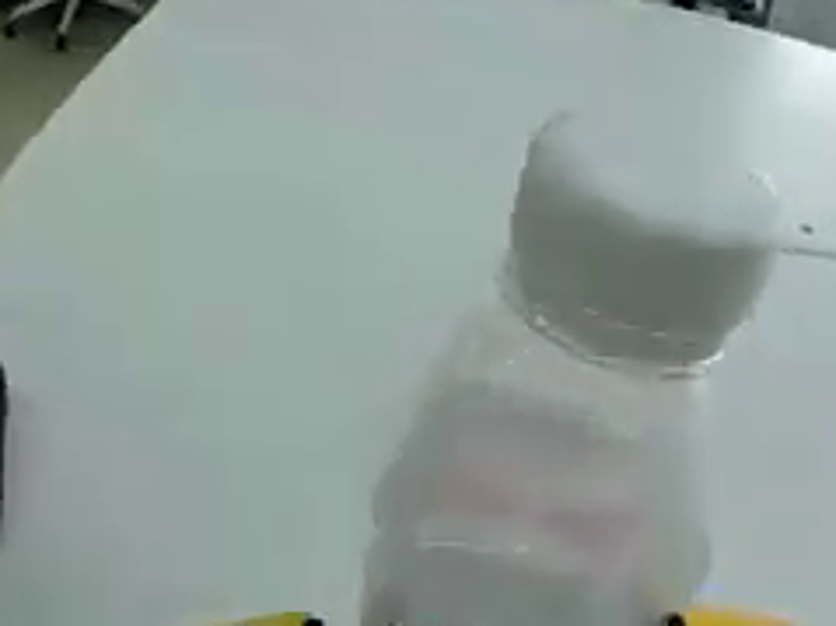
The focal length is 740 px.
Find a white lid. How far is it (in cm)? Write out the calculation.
Position in the image: (648, 232)
Endpoints: (511, 223), (770, 260)
Apparent size = sqrt((770 - 511)**2 + (260 - 223)**2) = 262 px
True size ~ 2.7 cm
Distance from the camera = focal length * true size / apparent size = 740 * 2.7 / 262 = 7.6 cm
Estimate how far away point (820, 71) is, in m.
0.86
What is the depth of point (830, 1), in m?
3.06
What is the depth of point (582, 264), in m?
0.07
